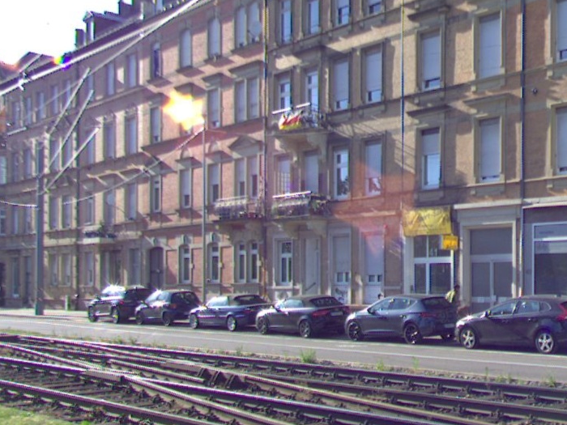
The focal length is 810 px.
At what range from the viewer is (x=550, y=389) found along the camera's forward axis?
33.1 feet

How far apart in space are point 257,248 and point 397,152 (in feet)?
32.6

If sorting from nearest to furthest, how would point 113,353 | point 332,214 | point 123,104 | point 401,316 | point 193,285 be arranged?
point 113,353 → point 401,316 → point 332,214 → point 193,285 → point 123,104

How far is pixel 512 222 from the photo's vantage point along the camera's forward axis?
26424 mm

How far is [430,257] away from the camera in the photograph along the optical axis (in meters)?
29.7

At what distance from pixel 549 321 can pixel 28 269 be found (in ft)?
157

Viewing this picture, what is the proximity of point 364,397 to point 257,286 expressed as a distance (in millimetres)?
28416

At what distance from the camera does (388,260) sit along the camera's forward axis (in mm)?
31538

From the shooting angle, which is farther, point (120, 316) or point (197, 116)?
point (120, 316)

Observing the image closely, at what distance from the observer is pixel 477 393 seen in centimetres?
1096

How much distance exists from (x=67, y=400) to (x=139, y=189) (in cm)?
3817

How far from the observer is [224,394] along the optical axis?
35.3 ft

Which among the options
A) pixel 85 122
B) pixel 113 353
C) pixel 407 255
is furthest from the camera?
pixel 85 122

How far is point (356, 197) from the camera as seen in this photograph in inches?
1310

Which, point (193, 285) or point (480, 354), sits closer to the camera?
point (480, 354)

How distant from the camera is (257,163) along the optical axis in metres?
39.3

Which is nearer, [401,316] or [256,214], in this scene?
[401,316]

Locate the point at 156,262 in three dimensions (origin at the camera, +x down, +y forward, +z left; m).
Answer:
(2.76, 47.03, 6.73)

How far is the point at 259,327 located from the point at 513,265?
9577mm

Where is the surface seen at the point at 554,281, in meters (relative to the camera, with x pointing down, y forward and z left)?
(2.29, 27.18, -9.44)

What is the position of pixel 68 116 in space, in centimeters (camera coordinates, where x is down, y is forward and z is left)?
(-584, 5634, 1317)

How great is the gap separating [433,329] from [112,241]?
30739 millimetres

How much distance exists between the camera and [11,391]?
39.4 feet
